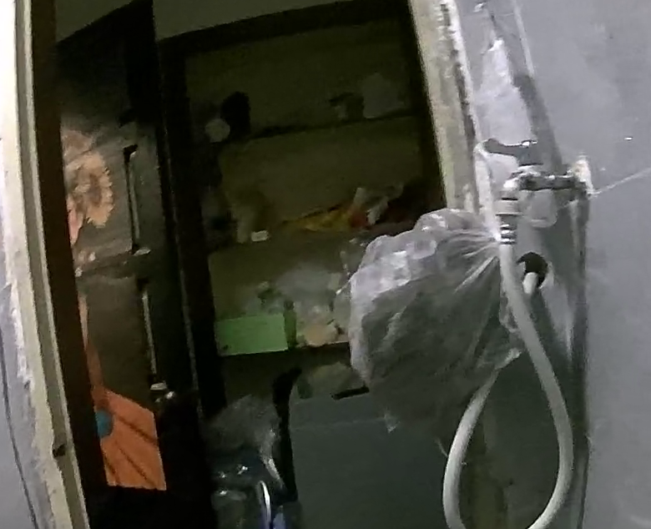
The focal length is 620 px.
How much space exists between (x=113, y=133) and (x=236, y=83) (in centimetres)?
62.3

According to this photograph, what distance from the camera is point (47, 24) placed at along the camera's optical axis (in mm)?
1140

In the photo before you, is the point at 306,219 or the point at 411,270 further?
the point at 306,219

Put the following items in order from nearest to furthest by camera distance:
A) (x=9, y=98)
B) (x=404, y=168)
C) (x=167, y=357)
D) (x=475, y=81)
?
(x=475, y=81) → (x=9, y=98) → (x=167, y=357) → (x=404, y=168)

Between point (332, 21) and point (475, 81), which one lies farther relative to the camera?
point (332, 21)

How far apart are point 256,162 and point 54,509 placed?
1.52 m

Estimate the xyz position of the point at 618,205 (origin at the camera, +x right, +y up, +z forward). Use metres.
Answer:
(0.311, 0.073, 0.609)

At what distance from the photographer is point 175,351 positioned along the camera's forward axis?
1.78 meters

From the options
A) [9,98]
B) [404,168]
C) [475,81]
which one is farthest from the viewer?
[404,168]

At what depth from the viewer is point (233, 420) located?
199.5cm

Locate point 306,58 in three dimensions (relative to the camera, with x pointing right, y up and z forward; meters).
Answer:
(-0.058, 0.778, 2.247)

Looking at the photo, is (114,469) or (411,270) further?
(114,469)

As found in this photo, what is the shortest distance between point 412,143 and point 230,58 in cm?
76.9

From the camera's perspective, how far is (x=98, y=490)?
108.4 cm

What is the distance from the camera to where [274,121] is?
2.26 m

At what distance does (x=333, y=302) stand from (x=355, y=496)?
3.326ft

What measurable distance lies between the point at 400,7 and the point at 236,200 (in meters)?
0.94

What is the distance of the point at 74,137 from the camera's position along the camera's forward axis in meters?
1.87

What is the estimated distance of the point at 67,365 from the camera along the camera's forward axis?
3.501 feet

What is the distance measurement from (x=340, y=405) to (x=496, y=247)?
66.3 centimetres

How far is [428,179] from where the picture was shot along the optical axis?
6.875 feet

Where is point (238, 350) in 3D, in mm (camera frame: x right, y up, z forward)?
(-304, -296, 2133)

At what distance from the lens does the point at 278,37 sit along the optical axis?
226.4cm
